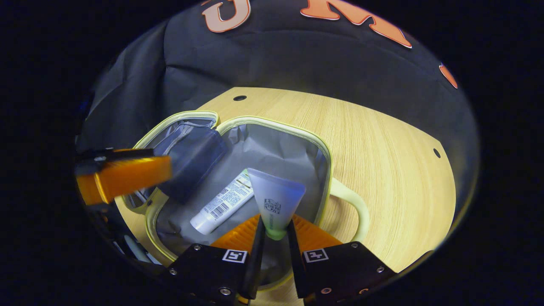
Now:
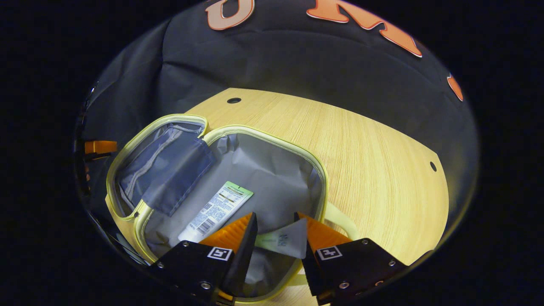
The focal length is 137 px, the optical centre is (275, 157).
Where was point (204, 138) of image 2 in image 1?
[217, 129]
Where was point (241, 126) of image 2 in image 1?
[250, 117]
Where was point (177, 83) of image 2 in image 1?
[183, 85]
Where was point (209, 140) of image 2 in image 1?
[222, 130]
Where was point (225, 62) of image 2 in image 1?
[228, 63]
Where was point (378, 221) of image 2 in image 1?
[386, 202]
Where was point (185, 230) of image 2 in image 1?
[199, 214]
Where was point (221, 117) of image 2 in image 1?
[229, 113]
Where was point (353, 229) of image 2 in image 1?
[363, 206]
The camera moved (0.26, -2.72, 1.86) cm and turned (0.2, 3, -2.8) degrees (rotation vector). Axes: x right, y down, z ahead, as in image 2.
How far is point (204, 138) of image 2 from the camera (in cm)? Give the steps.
Match in image 1: (217, 129)
Lens distortion: too large to triangulate
Estimated depth ≈ 19.9 cm
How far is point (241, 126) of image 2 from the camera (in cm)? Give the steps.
Match in image 1: (250, 117)
Lens distortion: too large to triangulate
Estimated depth ≈ 21.9 cm
